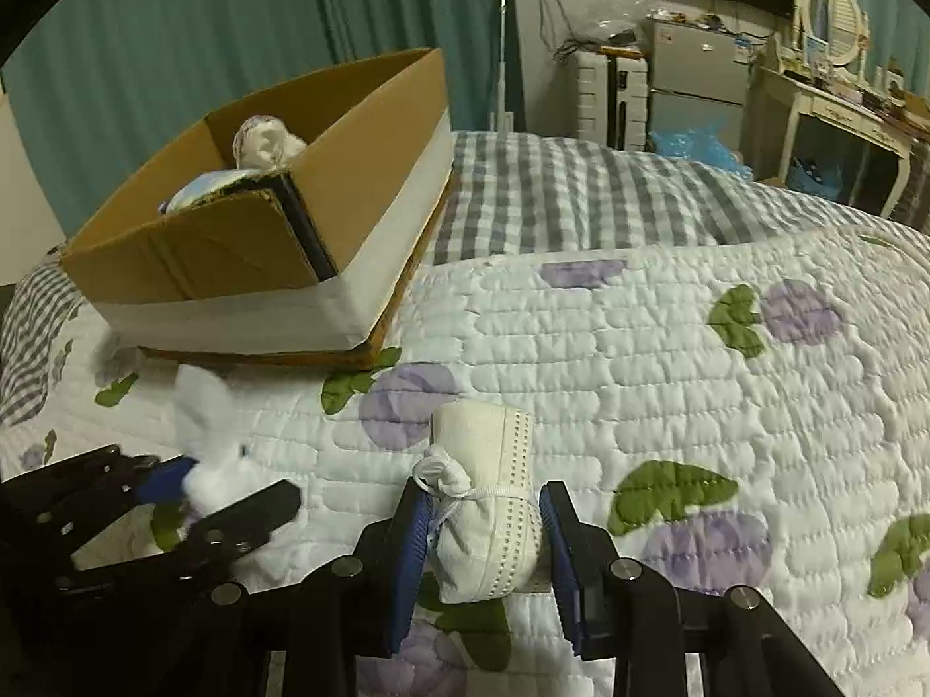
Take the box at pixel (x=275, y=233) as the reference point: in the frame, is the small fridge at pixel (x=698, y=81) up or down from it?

up

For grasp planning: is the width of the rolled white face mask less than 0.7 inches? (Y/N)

N

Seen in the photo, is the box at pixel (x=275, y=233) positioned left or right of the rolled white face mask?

left

